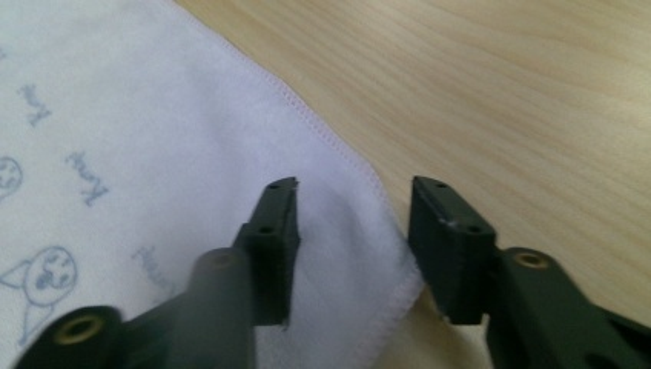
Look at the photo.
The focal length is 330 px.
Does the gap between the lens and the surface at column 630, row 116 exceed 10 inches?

Nope

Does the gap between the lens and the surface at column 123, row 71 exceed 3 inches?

Yep

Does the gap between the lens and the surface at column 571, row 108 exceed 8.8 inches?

Nope

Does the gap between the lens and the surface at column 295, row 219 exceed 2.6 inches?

Yep

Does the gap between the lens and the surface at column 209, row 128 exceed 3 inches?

Yep

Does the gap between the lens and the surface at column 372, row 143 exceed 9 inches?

Nope

